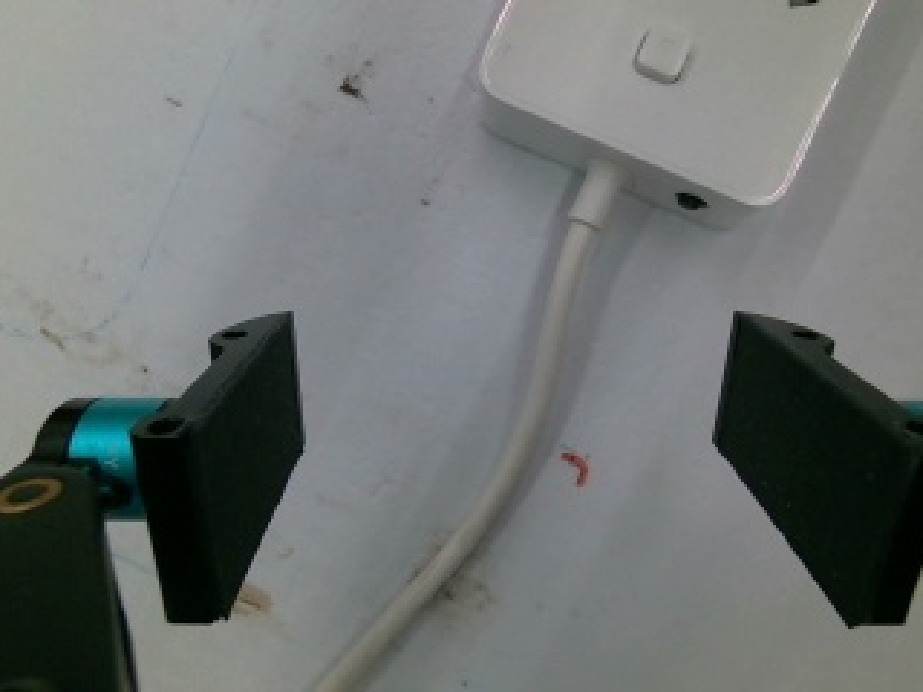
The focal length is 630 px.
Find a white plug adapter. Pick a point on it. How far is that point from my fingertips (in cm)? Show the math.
Where the fingertips would meet: at (509, 387), depth ≈ 11.4 cm
White plug adapter: at (673, 87), depth ≈ 15.9 cm
Forward = object depth − fingertip depth = 15.9 − 11.4 = 4.5 cm
Right of the fingertips ≈ 4.6 cm
Down from the fingertips ≈ -7.3 cm
Total distance = √(forward² + right² + down²) = √(4.5² + 4.6² + (-7.3)²) = 9.7 cm
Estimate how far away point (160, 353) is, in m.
0.201
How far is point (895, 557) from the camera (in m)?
0.074
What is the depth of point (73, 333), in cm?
20.3
